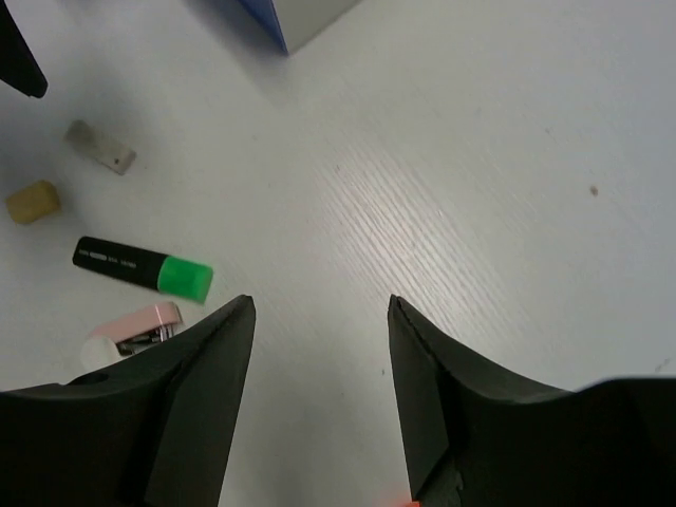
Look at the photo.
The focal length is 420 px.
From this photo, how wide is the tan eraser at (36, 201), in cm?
Somewhere near 2.5 centimetres.
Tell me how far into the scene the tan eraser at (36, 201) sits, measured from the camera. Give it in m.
Approximately 0.313 metres.
